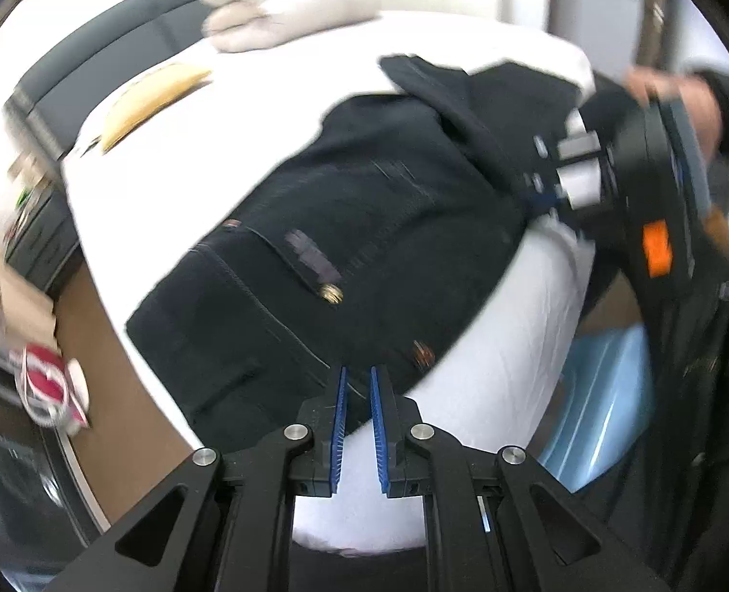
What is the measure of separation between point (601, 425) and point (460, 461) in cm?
20.7

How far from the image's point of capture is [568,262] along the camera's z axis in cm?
20.7

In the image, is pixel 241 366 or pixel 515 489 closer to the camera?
pixel 515 489

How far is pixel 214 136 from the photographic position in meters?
0.37

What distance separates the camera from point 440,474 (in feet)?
0.19

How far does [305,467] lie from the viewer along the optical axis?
0.06 meters

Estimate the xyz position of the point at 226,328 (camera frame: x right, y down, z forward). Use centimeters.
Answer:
(-7.7, 1.8, 15.7)

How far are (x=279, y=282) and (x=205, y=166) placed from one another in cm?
25.8

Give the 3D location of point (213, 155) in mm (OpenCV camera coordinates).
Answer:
(-198, -186, 330)

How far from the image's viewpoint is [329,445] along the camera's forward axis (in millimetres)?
71

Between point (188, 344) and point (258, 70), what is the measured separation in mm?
727

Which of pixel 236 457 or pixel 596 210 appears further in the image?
pixel 596 210

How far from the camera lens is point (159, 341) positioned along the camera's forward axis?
149 millimetres

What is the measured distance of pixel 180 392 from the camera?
138 mm

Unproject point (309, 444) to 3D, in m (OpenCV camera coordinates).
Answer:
(-0.014, 0.038, 0.070)

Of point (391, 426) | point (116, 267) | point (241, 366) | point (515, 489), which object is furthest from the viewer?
point (116, 267)

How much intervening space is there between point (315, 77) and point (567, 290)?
538 mm

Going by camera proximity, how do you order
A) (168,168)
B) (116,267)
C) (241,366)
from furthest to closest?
1. (168,168)
2. (116,267)
3. (241,366)

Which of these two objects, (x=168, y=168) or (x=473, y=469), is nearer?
(x=473, y=469)

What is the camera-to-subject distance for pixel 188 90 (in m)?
0.60

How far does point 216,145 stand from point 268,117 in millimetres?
86

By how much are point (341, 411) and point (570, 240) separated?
0.792 feet

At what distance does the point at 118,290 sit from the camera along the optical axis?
23.2 centimetres
